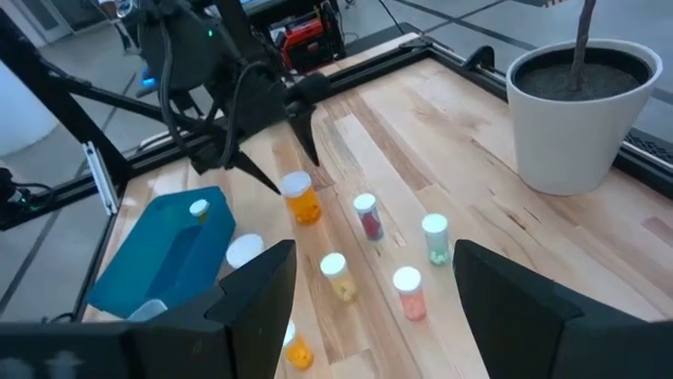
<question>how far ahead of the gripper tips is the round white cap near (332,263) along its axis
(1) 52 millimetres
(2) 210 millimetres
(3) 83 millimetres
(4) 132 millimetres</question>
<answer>(2) 210 millimetres</answer>
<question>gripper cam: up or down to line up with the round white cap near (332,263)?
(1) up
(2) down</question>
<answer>(2) down</answer>
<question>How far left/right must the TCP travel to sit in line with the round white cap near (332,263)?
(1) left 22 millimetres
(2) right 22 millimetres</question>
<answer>(1) left 22 millimetres</answer>
